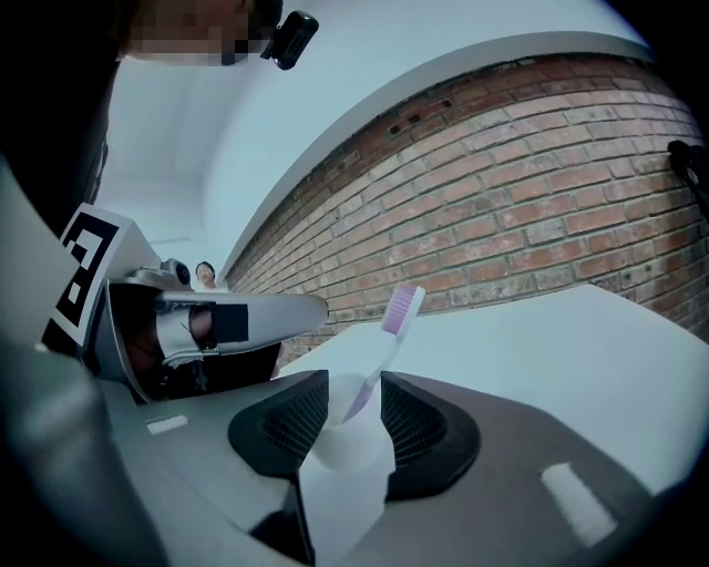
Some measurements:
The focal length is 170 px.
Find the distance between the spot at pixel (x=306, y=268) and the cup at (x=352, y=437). Estimated: 73.8 centimeters.
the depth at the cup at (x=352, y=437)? Depth: 15.9 centimeters.
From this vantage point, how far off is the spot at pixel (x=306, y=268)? Maybe 80.2 centimeters.
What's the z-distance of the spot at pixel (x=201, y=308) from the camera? 6.8 centimeters or so.
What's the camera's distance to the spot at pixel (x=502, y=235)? The spot at pixel (x=502, y=235) sits about 33.8 centimeters away.
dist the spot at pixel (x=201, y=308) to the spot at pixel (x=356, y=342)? Approximately 44.7 centimeters.
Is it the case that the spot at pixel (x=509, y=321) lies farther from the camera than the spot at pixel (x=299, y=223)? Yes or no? no
